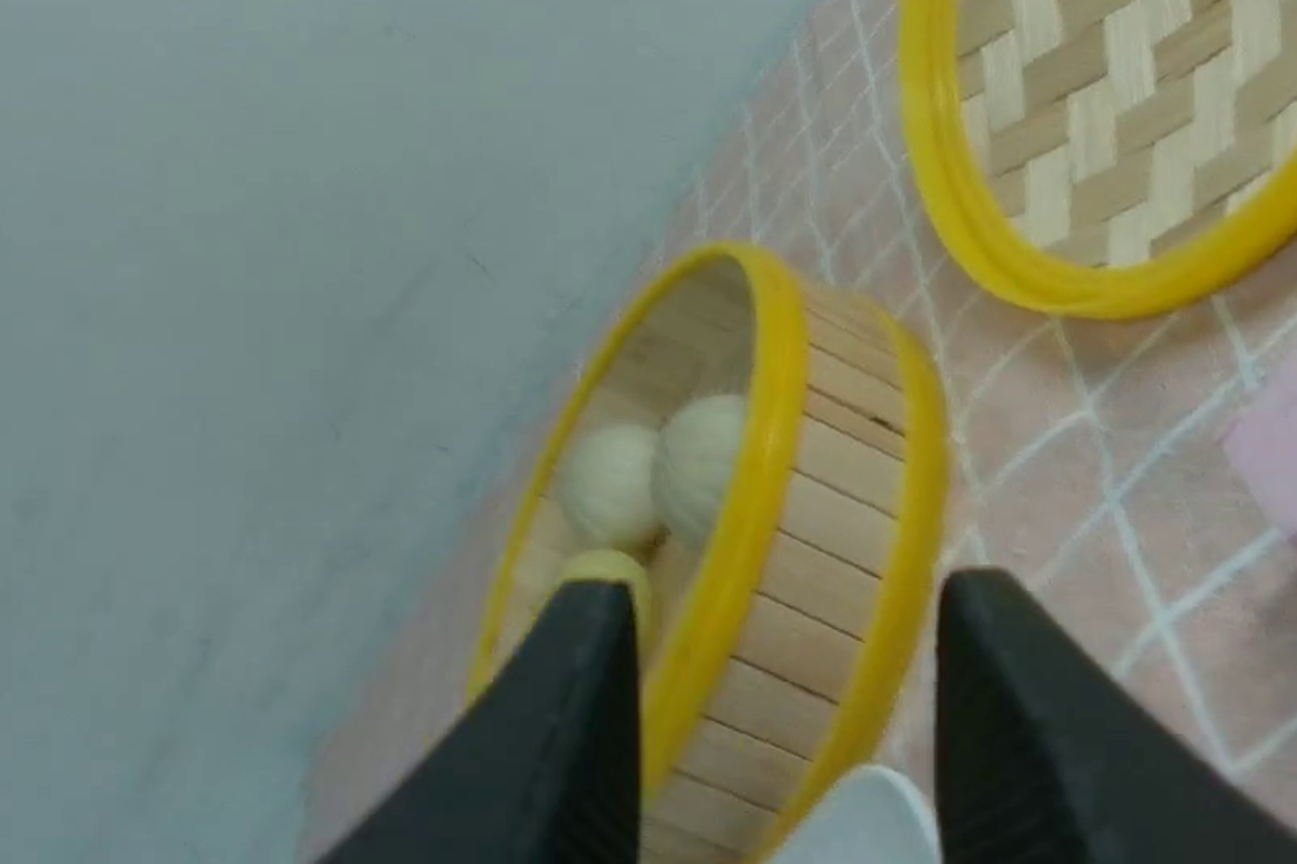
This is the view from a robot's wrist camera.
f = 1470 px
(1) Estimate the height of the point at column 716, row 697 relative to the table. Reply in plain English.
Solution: It's 4.7 centimetres up.
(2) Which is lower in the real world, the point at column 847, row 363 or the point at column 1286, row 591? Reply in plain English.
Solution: It's the point at column 1286, row 591.
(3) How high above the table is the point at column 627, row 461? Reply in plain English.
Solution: It's 4.5 centimetres up.
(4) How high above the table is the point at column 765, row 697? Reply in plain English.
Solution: Its height is 3.4 centimetres.
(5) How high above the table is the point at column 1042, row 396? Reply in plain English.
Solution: Its height is 0.0 centimetres.
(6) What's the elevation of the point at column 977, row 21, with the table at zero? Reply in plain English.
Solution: Its height is 3.4 centimetres.
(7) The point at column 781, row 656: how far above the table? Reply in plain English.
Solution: Its height is 3.5 centimetres.
